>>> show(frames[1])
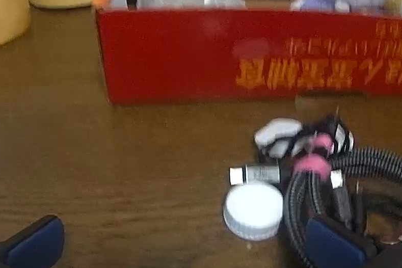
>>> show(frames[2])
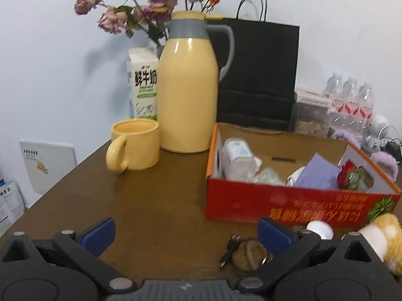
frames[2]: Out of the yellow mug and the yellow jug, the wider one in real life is the yellow jug.
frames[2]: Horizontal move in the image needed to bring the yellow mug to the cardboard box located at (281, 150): right.
